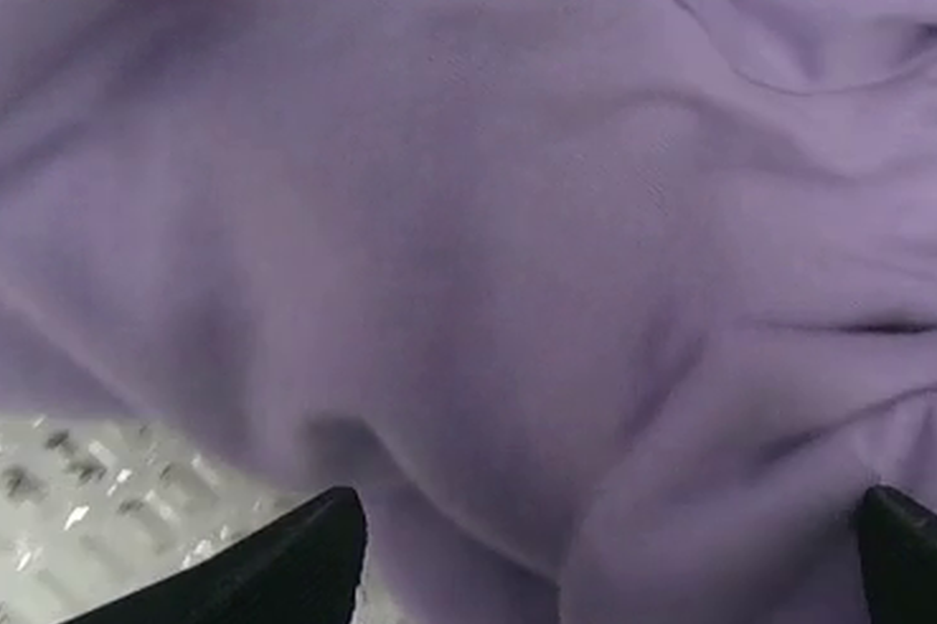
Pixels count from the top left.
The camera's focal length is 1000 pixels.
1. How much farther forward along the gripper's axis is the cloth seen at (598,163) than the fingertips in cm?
Around 2.1 centimetres
